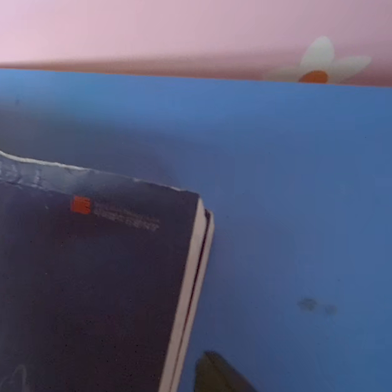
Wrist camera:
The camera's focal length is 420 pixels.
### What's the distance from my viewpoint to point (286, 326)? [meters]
Roughly 0.160 meters

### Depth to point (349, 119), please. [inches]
Roughly 7.9 inches

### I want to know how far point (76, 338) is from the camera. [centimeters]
Roughly 13.0 centimeters

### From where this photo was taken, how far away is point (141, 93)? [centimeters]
Roughly 21.9 centimeters

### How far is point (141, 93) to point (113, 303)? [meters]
Roughly 0.116 meters

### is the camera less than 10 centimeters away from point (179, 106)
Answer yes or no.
No

